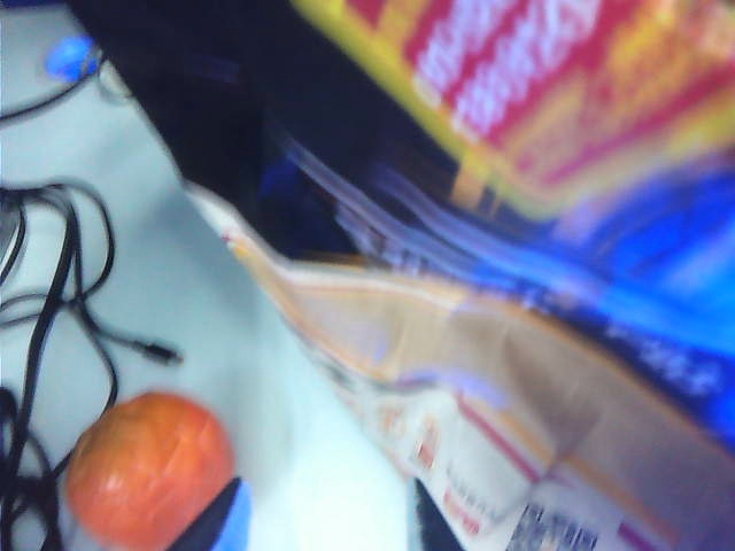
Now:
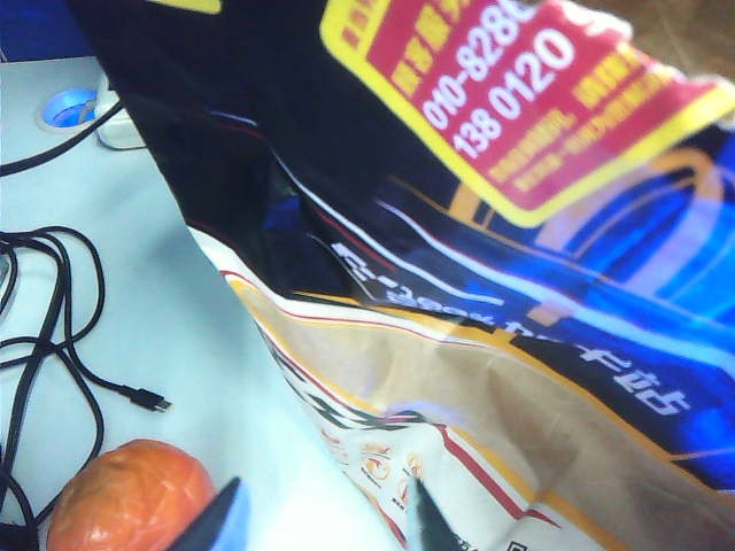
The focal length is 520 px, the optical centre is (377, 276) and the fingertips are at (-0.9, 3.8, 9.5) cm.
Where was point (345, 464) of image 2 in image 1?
[361, 423]
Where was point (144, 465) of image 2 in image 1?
[157, 418]
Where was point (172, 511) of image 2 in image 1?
[186, 462]
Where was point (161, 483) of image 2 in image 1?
[175, 435]
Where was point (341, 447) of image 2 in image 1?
[358, 403]
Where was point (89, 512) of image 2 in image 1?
[104, 463]
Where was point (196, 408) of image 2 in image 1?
[210, 362]
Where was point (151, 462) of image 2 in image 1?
[164, 415]
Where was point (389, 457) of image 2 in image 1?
[404, 419]
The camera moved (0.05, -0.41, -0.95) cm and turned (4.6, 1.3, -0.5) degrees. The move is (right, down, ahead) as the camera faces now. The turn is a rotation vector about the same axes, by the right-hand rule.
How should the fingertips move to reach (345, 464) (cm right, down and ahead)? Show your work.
Same point in image 1: (361, 423)
Lens distortion: small
With the camera's turn undone = (361, 423) rotated by (-4.6, -1.3, 0.5) degrees = (347, 469)
Disparity in y = 469 - 464 = 5 px, too small to triangulate
Estimated depth ≈ 30.3 cm
Right of the camera = (x - centre x) × depth / focal length = (345 - 377) × 30.3 / 520 = -1.9 cm
Down from the camera = (y - centre y) × depth / focal length = (464 - 276) × 30.3 / 520 = 11.0 cm
Offset = (right, down, depth) - fingertips = (-1.9, 11.0, 30.3) - (-0.9, 3.8, 9.5) = (-1.0, 7.2, 20.8) cm
Between the fingers? no
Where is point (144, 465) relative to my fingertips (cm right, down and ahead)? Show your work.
Same point in image 1: (157, 418)
Lens distortion: small
With the camera's turn undone = (157, 418) rotated by (-4.6, -1.3, 0.5) degrees = (136, 464)
Disparity in x = 136 - 144 = -8 px, too small to triangulate
Estimated depth ≈ 24.5 cm
Right of the camera = (x - centre x) × depth / focal length = (144 - 377) × 24.5 / 520 = -11.0 cm
Down from the camera = (y - centre y) × depth / focal length = (465 - 276) × 24.5 / 520 = 8.9 cm
Offset = (right, down, depth) - fingertips = (-11.0, 8.9, 24.5) - (-0.9, 3.8, 9.5) = (-10.1, 5.1, 15.0) cm
Between the fingers? no
